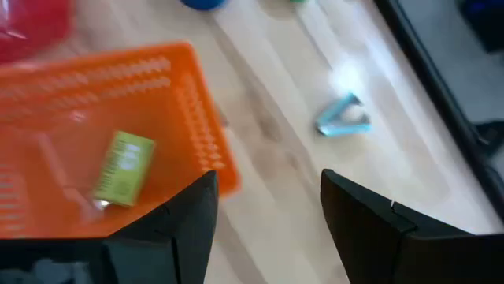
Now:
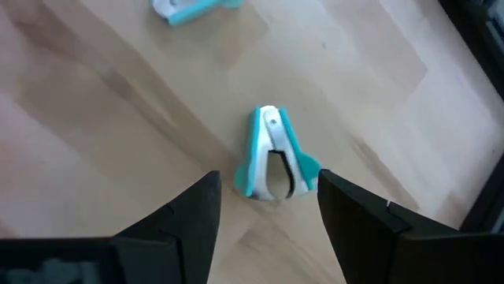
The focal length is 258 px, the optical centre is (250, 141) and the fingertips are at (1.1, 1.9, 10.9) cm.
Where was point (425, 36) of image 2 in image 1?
[450, 166]
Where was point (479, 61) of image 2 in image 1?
[482, 186]
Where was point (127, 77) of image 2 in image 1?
[297, 157]
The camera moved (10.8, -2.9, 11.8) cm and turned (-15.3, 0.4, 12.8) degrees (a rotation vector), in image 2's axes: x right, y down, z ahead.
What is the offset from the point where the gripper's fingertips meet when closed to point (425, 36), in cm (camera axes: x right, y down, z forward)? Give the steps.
Match in image 1: (450, 166)
Lens distortion: small, but the shift is too small to rely on once the turn is undone
Depth by eye ≈ 20.8 cm
Right of the camera ≈ 14.3 cm
Down from the camera ≈ -8.6 cm
From the fingertips = (right, down, depth) - fingertips = (14.3, -8.6, 20.8) - (1.1, 1.9, 10.9) = (13.2, -10.5, 9.9) cm
If I closed now, would that point be between the fingertips? no
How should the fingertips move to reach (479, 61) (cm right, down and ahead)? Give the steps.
Match in image 1: (482, 186)
Lens distortion: small
Corrected for the turn = (482, 186) rotated by (15.3, -0.4, -12.8) degrees = (479, 64)
Parallax in y = 64 - 61 = 3 px, too small to triangulate
Depth by eye ≈ 22.9 cm
Right of the camera ≈ 20.6 cm
Down from the camera ≈ -7.2 cm
From the fingertips = (right, down, depth) - fingertips = (20.6, -7.2, 22.9) - (1.1, 1.9, 10.9) = (19.5, -9.1, 12.0) cm
If I closed now, would that point be between the fingertips? no
